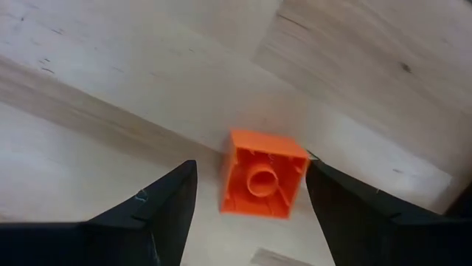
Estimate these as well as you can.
**What's the sideways correction so the jaws line up with the orange block in m? Count right as positive.**
0.003

**Based on the wrist camera, what up or down move of the end effector aligns it with the orange block in m? Use signs: + is down.**
-0.008

